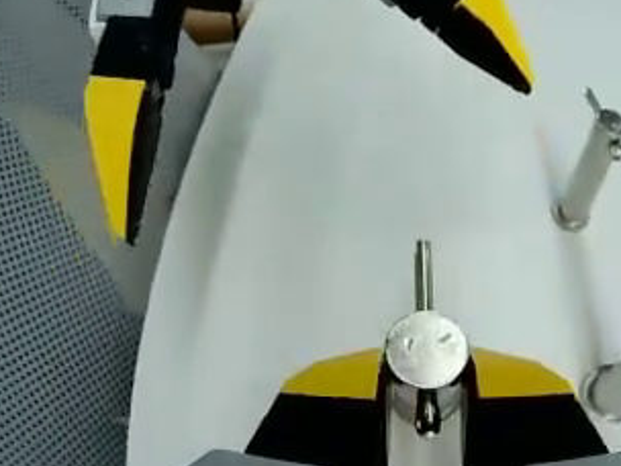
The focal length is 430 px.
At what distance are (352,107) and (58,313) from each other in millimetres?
195

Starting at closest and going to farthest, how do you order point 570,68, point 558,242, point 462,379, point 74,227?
point 462,379 → point 558,242 → point 74,227 → point 570,68

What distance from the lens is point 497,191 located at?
19.1cm

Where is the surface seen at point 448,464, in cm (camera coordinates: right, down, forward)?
(4.4, 8.7, 13.7)

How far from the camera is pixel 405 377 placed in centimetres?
10.3

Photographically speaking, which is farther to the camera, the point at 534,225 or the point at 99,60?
the point at 534,225

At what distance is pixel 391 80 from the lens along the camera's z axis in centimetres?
24.6

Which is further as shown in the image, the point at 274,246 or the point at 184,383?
the point at 274,246

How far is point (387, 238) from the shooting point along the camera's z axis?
0.627 feet

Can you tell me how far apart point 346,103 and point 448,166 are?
75 millimetres

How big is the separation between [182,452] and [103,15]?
0.163 m

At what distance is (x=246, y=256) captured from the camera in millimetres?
202

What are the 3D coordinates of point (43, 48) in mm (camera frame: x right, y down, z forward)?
(-149, -88, 186)

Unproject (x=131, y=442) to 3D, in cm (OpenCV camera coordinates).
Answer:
(-8.2, 9.3, 16.4)

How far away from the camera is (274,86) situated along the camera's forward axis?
0.263 m

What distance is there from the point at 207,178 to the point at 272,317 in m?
0.091

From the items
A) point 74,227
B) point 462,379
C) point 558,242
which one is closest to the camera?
point 462,379

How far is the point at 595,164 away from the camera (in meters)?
0.136

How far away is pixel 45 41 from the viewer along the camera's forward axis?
0.612 ft

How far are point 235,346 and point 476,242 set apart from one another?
113 mm

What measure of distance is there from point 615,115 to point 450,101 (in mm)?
115

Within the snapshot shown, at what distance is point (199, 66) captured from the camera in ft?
0.899

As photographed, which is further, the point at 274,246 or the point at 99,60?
the point at 274,246
